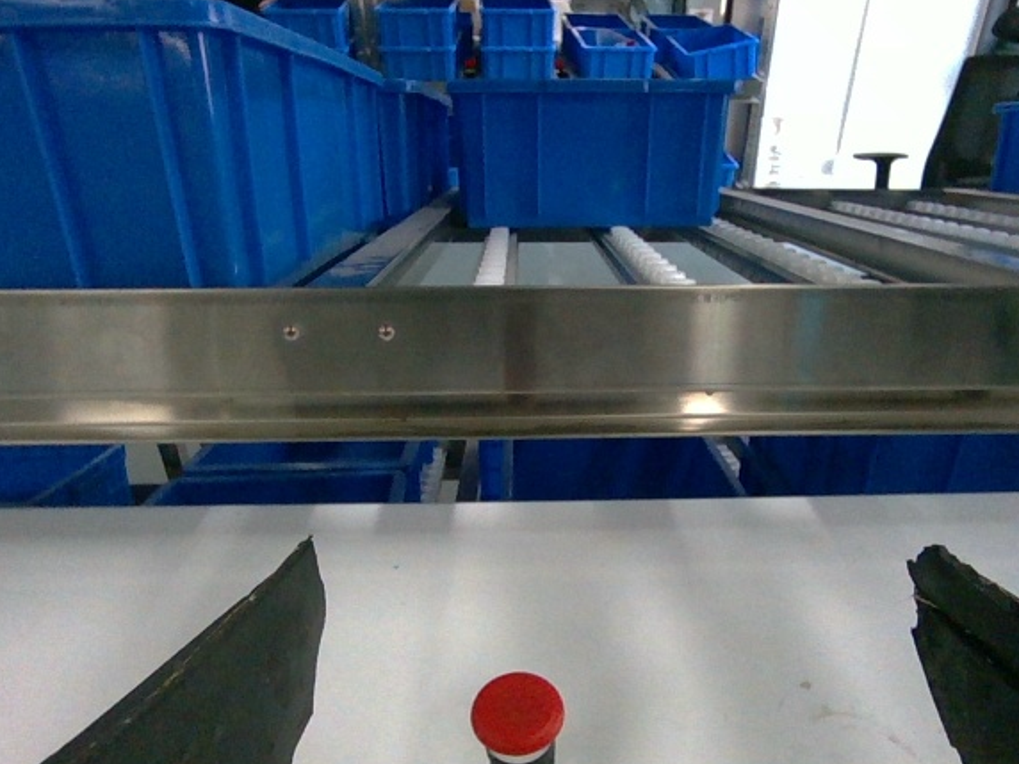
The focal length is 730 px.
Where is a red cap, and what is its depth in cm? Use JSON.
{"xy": [517, 711], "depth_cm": 29.2}
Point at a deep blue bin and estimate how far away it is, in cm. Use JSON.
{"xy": [161, 141], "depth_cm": 38.9}
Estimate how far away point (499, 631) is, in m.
0.426
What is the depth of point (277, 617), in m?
0.086
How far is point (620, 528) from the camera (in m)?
0.510
